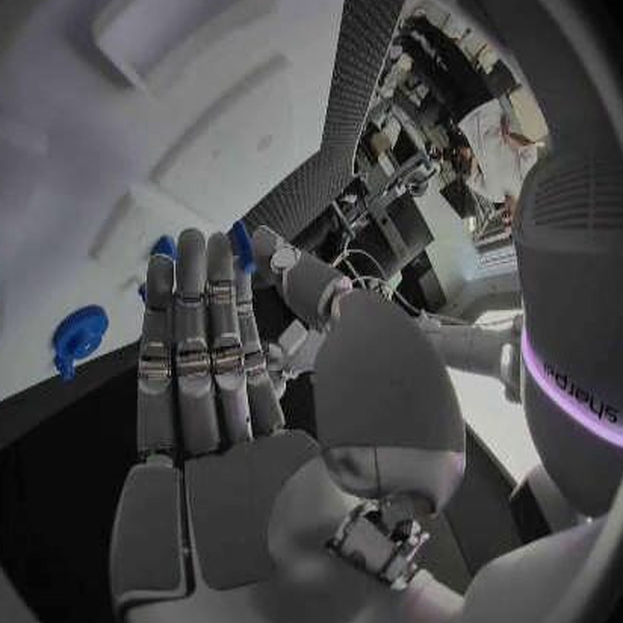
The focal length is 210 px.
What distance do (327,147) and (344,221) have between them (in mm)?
983

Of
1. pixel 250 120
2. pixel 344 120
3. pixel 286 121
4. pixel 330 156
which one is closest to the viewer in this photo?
pixel 250 120

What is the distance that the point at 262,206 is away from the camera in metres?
0.284

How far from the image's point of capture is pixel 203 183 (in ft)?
0.455

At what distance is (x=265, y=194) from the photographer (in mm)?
252

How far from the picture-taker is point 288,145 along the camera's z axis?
7.55 inches

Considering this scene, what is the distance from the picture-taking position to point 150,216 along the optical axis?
0.116 meters

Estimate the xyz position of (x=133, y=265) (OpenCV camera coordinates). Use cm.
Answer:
(-16.2, -3.5, 13.7)

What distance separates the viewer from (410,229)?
1301 mm

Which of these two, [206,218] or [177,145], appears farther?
[206,218]

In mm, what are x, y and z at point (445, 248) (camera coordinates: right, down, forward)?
(2450, -905, 3190)

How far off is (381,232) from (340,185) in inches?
34.66

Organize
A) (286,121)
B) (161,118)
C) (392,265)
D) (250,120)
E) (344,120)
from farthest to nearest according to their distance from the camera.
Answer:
1. (392,265)
2. (344,120)
3. (286,121)
4. (250,120)
5. (161,118)

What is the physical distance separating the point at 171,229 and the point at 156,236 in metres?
0.016

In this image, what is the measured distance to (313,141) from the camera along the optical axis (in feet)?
0.735

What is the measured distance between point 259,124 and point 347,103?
14.1 cm

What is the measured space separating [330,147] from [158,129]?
0.271 metres

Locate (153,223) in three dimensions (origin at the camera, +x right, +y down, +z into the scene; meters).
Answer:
(-0.125, -0.058, 0.124)

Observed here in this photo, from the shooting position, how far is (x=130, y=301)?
17.1 centimetres

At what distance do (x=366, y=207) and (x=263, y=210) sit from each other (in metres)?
1.060

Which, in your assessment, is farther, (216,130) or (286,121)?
(286,121)

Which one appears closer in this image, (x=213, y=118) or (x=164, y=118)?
(x=164, y=118)

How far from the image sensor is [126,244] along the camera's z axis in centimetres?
11.2
